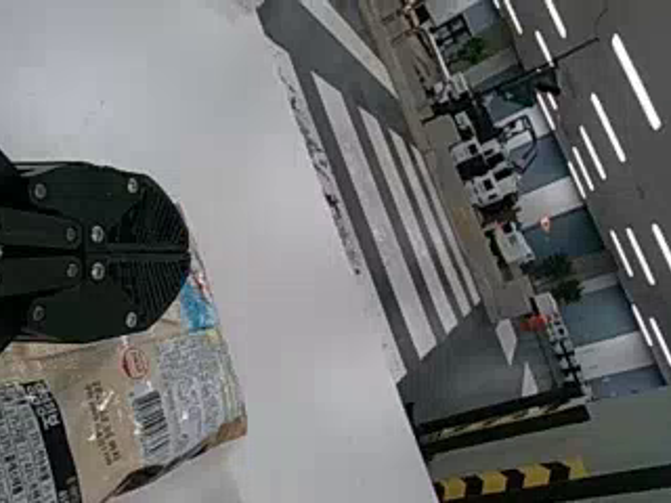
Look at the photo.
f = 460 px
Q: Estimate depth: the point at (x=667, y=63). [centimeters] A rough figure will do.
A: 446 centimeters or so.
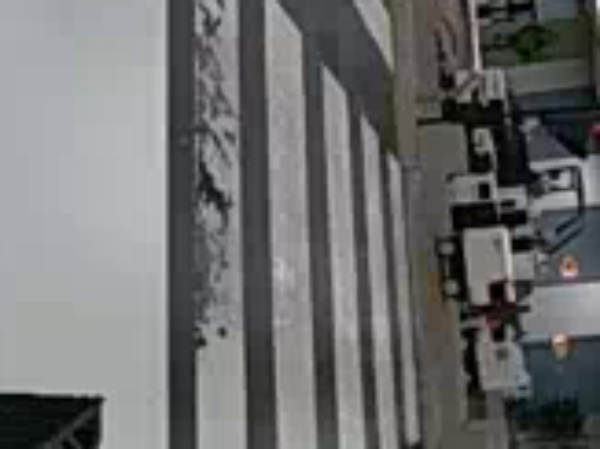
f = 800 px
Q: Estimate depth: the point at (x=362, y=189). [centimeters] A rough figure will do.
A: 518 centimeters or so.
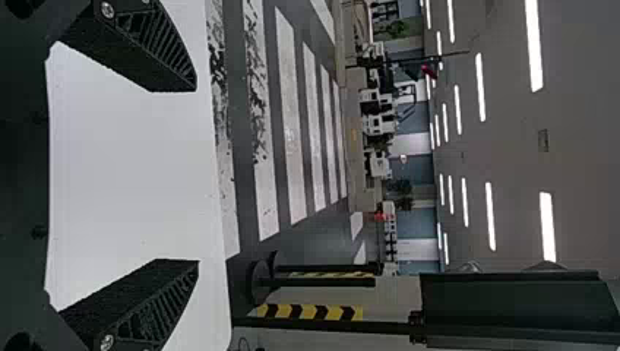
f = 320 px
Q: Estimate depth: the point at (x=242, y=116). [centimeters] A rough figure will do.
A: 239 centimeters or so.
